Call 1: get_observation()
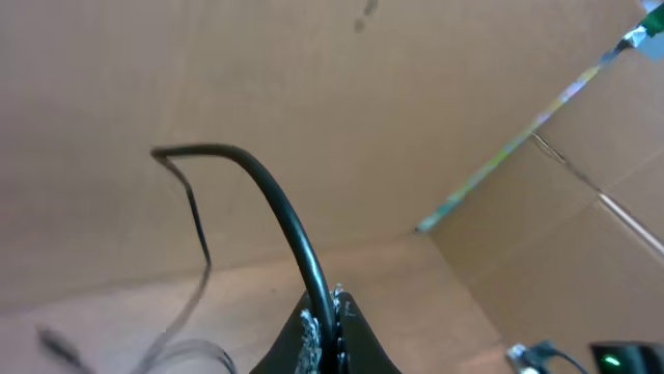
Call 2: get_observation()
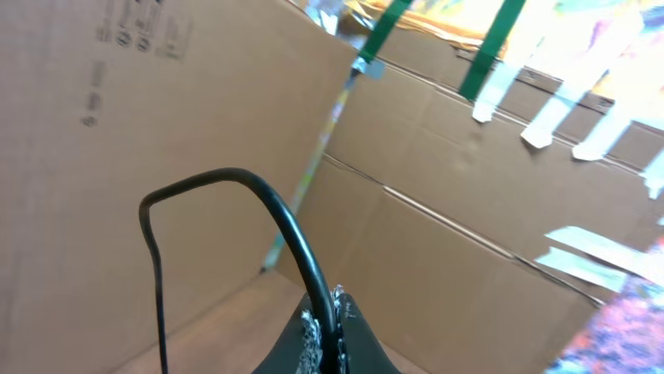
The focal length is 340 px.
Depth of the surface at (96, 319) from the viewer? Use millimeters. Along the camera's viewing axis, the surface at (96, 319) is 554mm out.
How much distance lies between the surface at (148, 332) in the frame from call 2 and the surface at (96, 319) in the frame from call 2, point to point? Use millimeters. The surface at (96, 319) in the frame from call 2 lies at a distance from the surface at (148, 332) in the frame from call 2 of about 170mm.
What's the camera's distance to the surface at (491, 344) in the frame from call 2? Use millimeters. The camera's distance to the surface at (491, 344) in the frame from call 2 comes out to 915mm.
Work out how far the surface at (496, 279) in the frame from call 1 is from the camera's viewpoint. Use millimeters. The photo places the surface at (496, 279) in the frame from call 1 at a depth of 969mm.
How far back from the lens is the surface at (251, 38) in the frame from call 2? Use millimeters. The surface at (251, 38) in the frame from call 2 appears at a camera distance of 548mm.
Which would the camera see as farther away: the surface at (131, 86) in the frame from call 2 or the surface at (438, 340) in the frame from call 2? When the surface at (131, 86) in the frame from call 2 and the surface at (438, 340) in the frame from call 2 are compared by camera distance, the farther is the surface at (438, 340) in the frame from call 2.
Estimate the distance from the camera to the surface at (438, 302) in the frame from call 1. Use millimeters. The surface at (438, 302) in the frame from call 1 sits 929mm from the camera.
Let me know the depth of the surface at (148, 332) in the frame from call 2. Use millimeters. The surface at (148, 332) in the frame from call 2 is at a depth of 702mm.
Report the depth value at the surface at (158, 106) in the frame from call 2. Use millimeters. The surface at (158, 106) in the frame from call 2 has a depth from the camera of 461mm.
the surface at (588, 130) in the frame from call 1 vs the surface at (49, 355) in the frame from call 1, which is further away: Of the surface at (588, 130) in the frame from call 1 and the surface at (49, 355) in the frame from call 1, the one farther from the camera is the surface at (588, 130) in the frame from call 1.
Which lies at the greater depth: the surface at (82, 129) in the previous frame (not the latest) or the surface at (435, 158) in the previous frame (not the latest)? Comparing the surface at (435, 158) in the previous frame (not the latest) and the surface at (82, 129) in the previous frame (not the latest), the more distant object is the surface at (435, 158) in the previous frame (not the latest).
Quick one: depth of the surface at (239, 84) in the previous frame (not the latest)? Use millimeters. The camera's distance to the surface at (239, 84) in the previous frame (not the latest) comes out to 389mm.
